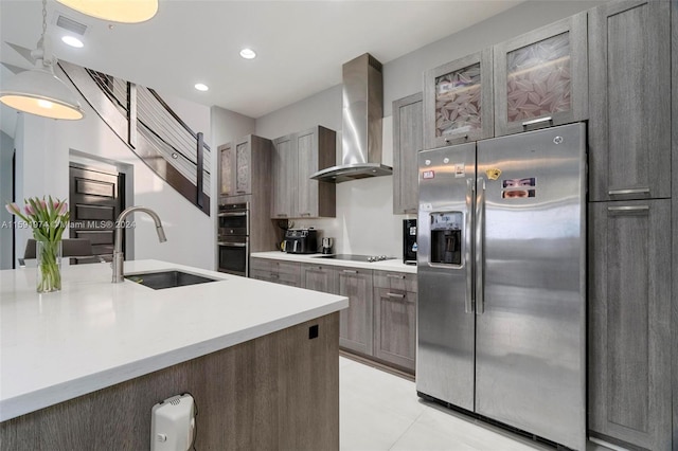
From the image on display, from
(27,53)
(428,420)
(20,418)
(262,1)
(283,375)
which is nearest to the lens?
(20,418)

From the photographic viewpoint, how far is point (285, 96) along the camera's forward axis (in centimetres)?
411

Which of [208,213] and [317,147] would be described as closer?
[317,147]

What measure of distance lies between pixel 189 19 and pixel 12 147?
4.20 metres

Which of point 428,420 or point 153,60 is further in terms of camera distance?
point 153,60

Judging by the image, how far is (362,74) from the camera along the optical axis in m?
3.16

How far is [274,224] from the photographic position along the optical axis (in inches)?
166

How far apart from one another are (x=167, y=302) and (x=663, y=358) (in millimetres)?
2319

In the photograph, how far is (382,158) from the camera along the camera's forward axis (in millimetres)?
3287

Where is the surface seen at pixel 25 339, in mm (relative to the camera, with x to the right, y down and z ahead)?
(-821, 298, 789)

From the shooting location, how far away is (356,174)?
130 inches

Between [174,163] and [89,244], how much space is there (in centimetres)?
254

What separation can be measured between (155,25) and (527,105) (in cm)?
307

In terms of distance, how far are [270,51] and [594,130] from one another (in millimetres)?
2809

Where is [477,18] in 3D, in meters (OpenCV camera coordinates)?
(1.19, -1.78, 2.58)

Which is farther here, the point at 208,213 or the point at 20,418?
the point at 208,213

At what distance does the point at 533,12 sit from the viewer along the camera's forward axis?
2367 mm

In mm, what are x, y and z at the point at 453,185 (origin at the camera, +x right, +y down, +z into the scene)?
(791, -273, 2070)

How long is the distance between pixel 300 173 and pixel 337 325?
2.79 metres

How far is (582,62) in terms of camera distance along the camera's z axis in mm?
1700

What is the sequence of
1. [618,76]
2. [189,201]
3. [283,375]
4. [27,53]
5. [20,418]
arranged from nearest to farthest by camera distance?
[20,418], [283,375], [618,76], [27,53], [189,201]

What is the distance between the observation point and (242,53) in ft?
10.1

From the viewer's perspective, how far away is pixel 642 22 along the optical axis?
153 centimetres
